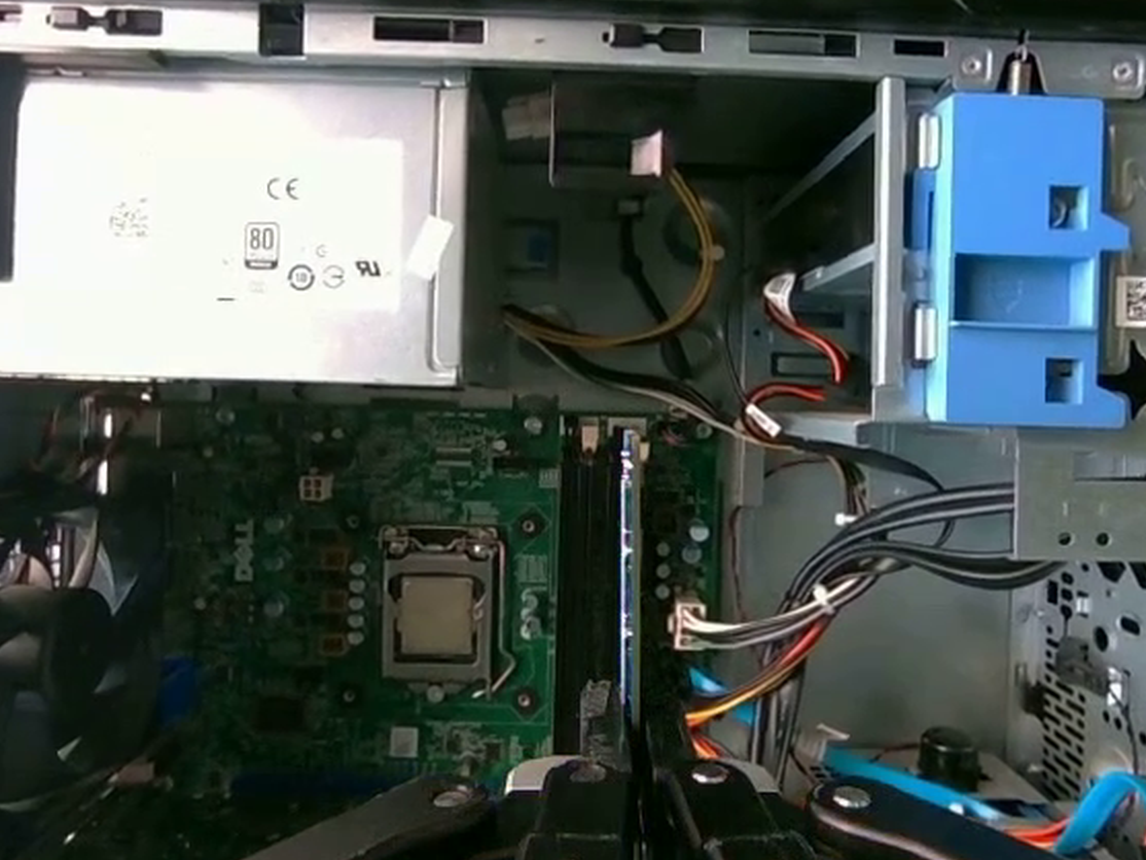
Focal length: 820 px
Query: If this photo were rotated 90 degrees counterclockwise, would the silver power supply seen at (196, 227) be below or above the blue drive-bay clip seen at (1017, 256)?
Result: below
Query: If this photo were flipped vertically, top to bottom, would the blue drive-bay clip seen at (1017, 256) be on the right or left side of the silver power supply seen at (196, 227)?
Result: right
Query: Suppose someone stood far beyond both objects, looking straight back toward the camera. Which would be farther from them, the silver power supply seen at (196, 227) or the processor socket seen at (435, 616)?
Result: the silver power supply
